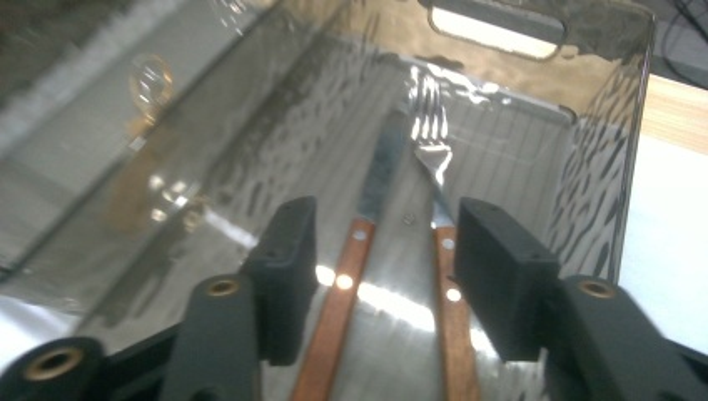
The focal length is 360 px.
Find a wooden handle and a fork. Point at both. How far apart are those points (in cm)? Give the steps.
Wooden handle: at (318, 371), depth ≈ 17.0 cm
Fork: at (428, 132), depth ≈ 24.7 cm
Difference in the image plane ≈ 14.4 cm
Depth difference = 24.7 - 17.0 = 7.7 cm
Distance = sqrt(difference in the image plane^2 + depth difference^2) = sqrt(14.4^2 + 7.7^2) = 16.3 cm
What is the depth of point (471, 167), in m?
0.234
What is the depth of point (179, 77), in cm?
27.0
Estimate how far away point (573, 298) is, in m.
0.064
